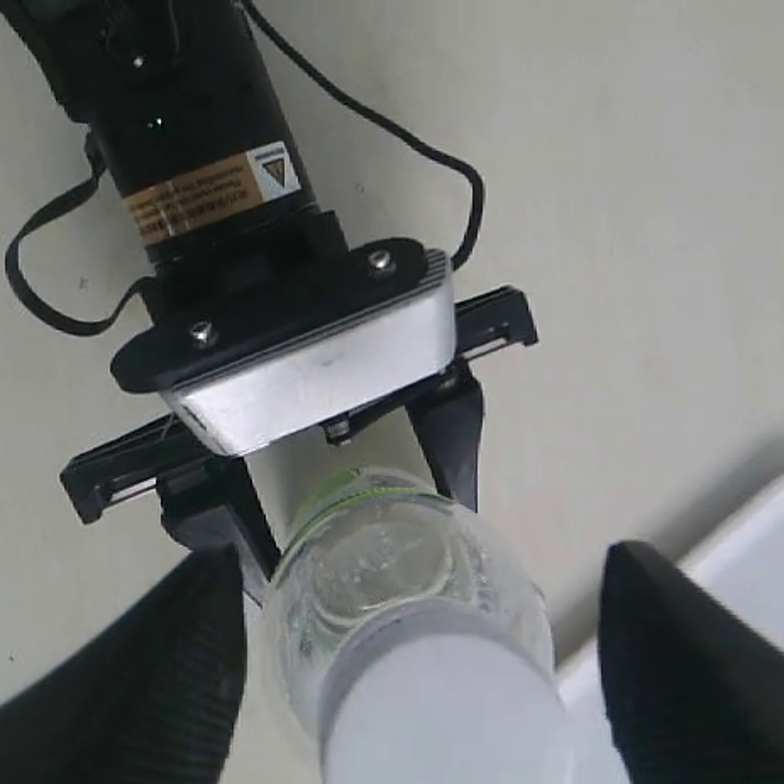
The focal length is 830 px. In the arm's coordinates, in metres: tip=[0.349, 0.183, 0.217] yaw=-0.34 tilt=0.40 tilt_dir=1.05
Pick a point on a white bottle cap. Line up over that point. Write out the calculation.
White bottle cap: pixel (454, 739)
Spot straight below the gripper: (397, 544)
Offset right in the image ≈ 0.005 m
Offset up in the image ≈ -0.020 m
Image right, in the arm's axes = (cos(yaw), sin(yaw)) = (cos(-0.34), sin(-0.34)) = (0.943, -0.333)
Image up, in the arm's axes = (-sin(yaw), cos(yaw)) = (0.333, 0.943)
Move = offset right · image right + offset up · image up = 0.005 · (0.943, -0.333) + (-0.020) · (0.333, 0.943) = (-0.002, -0.021) m
Goal = tip + move = (0.349, 0.183) + (-0.002, -0.021) = (0.347, 0.162) m
Length of the move = √((-0.002)² + (-0.021)²) = 0.021 m
Already lined up (within 0.02 m)? 0.021 ≥ 0.02, so no
